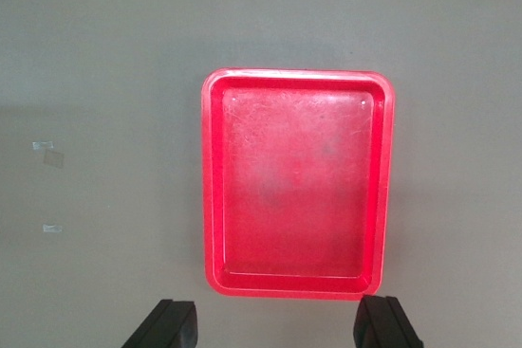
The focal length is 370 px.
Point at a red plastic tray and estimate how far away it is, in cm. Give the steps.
Location: (296, 140)
Endpoints: (293, 296), (299, 70)
Size in the image = sqrt((299 - 293)**2 + (296 - 70)**2) = 226 px
Actual size ~ 33.1 cm
Distance = focal length * actual size / size in the image = 370 * 33.1 / 226 = 54.2 cm
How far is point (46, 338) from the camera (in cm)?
61.4
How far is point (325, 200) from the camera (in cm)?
55.5
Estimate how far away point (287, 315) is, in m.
0.594
